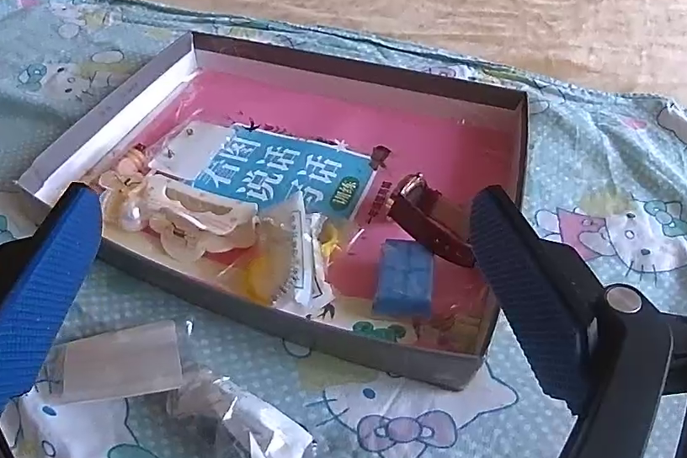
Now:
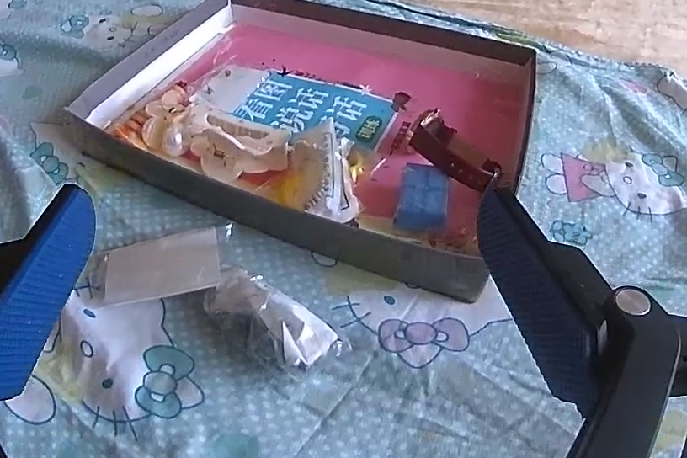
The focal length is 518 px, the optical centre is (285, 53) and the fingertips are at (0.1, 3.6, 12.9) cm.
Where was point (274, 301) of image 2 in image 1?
[241, 408]
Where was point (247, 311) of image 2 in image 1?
[212, 418]
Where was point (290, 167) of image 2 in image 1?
[257, 243]
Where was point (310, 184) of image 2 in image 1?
[277, 272]
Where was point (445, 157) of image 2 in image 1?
[429, 230]
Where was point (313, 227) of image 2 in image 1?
[282, 320]
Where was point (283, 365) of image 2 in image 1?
out of view
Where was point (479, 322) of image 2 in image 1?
[468, 414]
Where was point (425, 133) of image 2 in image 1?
[406, 203]
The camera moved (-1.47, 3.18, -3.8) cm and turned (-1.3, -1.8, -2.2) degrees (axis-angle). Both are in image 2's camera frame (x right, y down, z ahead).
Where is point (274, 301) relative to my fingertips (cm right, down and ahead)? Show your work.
Same point in image 1: (241, 408)
Lens distortion: too large to triangulate
Depth ~ 23.5 cm
Right of the camera ~ -0.5 cm
Down from the camera ~ 12.2 cm
Offset = (right, down, depth) - fingertips = (-0.5, 12.2, 23.5) - (0.1, 3.6, 12.9) = (-0.6, 8.6, 10.6) cm
Between the fingers? no
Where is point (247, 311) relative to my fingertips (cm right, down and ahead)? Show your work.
Same point in image 1: (212, 418)
Lens distortion: too large to triangulate
Depth ~ 23.2 cm
Right of the camera ~ -1.8 cm
Down from the camera ~ 12.7 cm
Offset = (right, down, depth) - fingertips = (-1.8, 12.7, 23.2) - (0.1, 3.6, 12.9) = (-1.9, 9.1, 10.3) cm
Between the fingers? no
